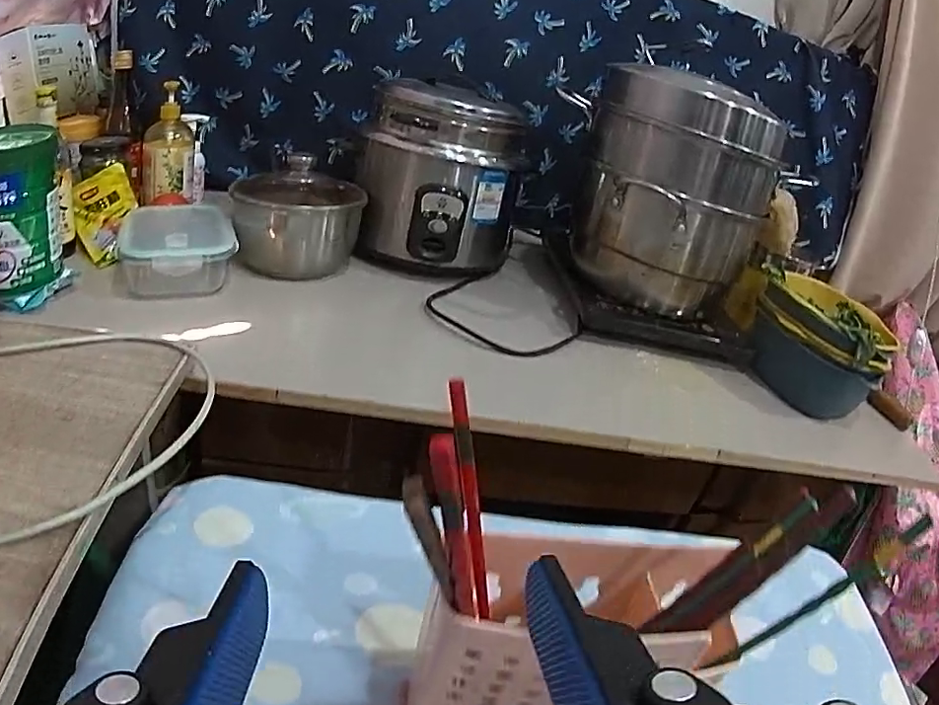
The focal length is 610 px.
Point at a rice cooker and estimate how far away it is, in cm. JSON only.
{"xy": [443, 159], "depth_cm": 74.1}
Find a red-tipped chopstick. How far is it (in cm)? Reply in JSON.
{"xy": [443, 449], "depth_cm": 19.6}
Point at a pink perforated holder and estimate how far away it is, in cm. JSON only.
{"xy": [476, 703], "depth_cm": 29.1}
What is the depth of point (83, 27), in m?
0.810
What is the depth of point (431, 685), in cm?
29.0
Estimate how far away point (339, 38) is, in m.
0.891
